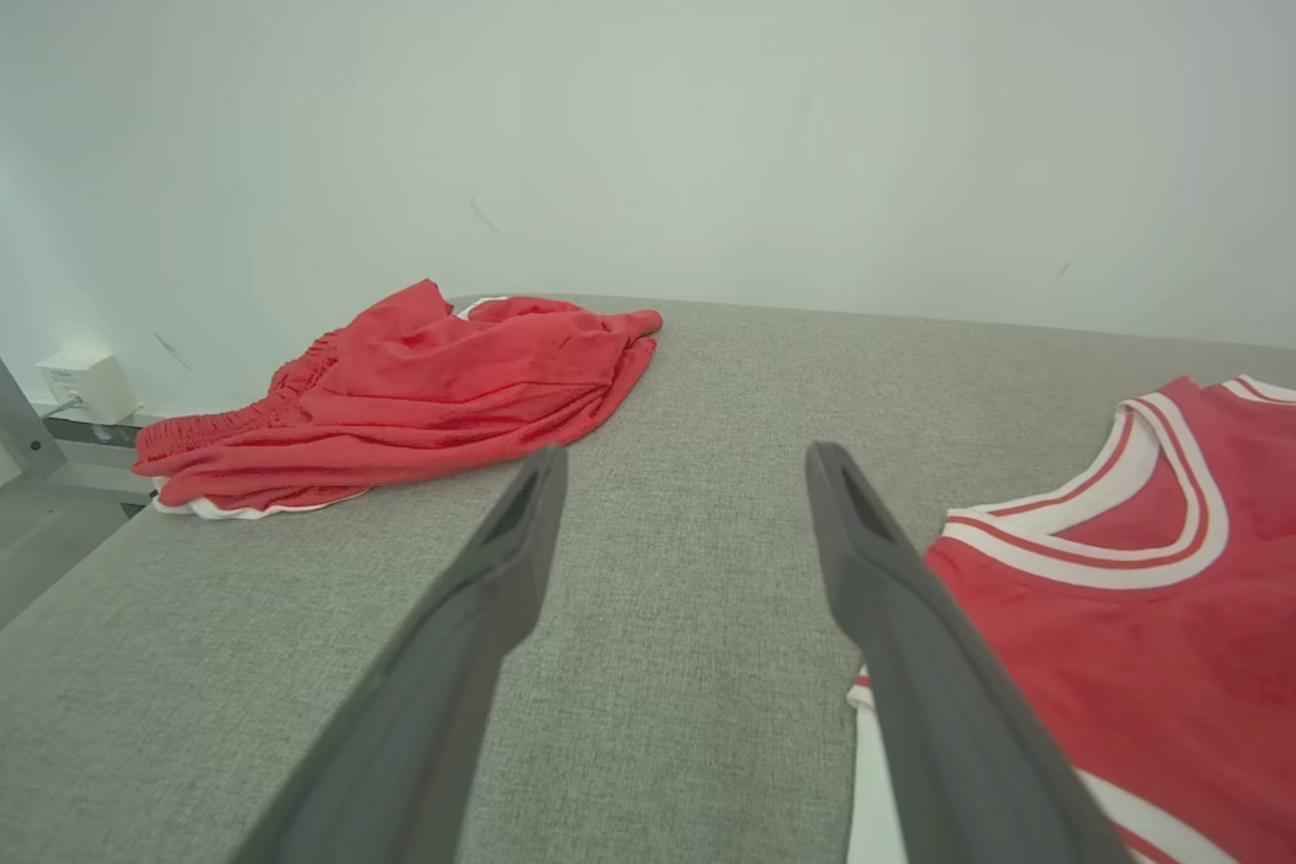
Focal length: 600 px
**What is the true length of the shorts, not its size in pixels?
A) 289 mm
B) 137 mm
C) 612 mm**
A

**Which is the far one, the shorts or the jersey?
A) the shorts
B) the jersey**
A

